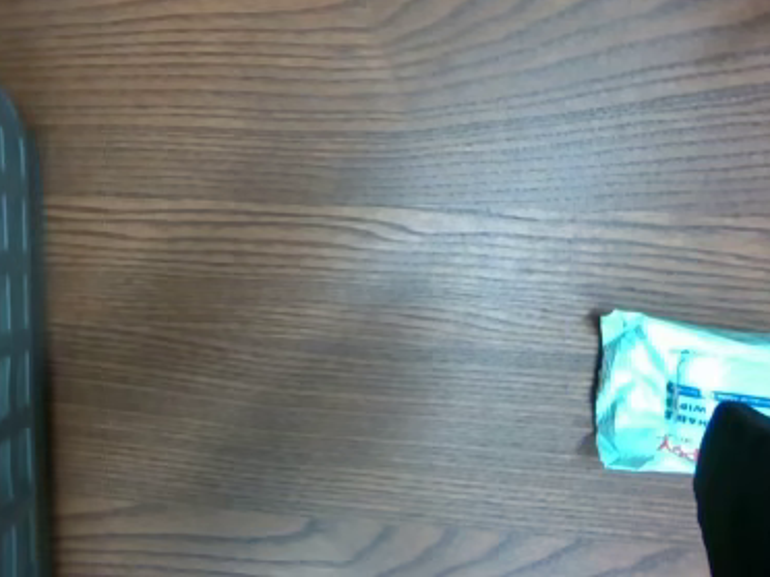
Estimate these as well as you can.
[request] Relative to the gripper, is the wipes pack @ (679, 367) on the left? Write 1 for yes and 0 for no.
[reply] 0
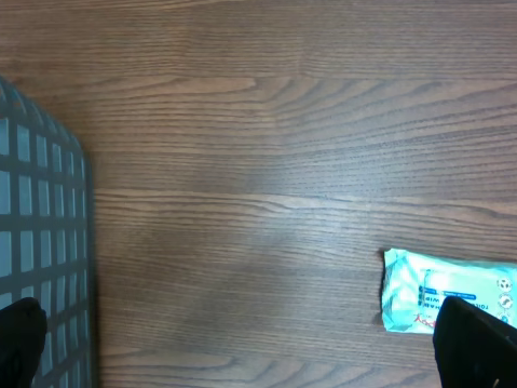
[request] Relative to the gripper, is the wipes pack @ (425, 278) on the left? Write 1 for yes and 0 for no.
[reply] 0
